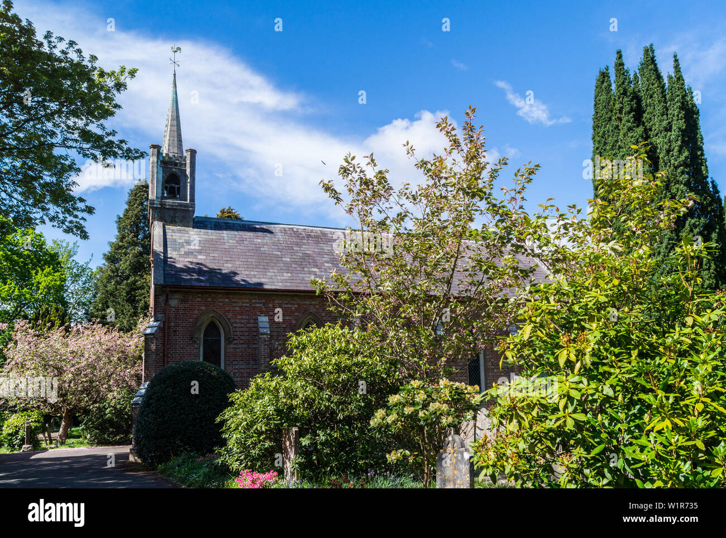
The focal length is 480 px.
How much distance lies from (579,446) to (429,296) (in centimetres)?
611

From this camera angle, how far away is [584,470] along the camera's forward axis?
417 centimetres

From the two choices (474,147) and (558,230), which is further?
(474,147)

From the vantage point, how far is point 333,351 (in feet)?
31.8

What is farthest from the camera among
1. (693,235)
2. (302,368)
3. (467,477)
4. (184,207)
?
(184,207)

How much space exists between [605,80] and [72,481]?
21090 millimetres

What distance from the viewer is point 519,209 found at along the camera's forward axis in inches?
384

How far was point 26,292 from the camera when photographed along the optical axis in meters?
36.3

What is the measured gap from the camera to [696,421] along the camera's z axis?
3.65 meters

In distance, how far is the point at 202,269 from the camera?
60.2 ft

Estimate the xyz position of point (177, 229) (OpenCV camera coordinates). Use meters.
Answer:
(-7.80, -1.68, 20.31)

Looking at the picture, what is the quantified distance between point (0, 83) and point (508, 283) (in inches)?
570

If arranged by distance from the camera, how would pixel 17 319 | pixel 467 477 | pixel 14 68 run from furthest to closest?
pixel 17 319, pixel 14 68, pixel 467 477

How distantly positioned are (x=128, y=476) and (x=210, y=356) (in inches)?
237

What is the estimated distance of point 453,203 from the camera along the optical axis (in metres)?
10.1

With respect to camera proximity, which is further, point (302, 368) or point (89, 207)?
point (89, 207)

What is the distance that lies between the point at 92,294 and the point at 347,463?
45.3m

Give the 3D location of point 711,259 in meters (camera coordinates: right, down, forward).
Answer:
(10.78, -0.30, 14.95)

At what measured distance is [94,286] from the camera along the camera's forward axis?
4612cm

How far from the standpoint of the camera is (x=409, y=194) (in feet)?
34.8

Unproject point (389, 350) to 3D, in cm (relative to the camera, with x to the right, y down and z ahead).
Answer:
(55, 170, 1003)

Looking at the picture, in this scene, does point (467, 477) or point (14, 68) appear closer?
point (467, 477)

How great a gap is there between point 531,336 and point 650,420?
1285 mm
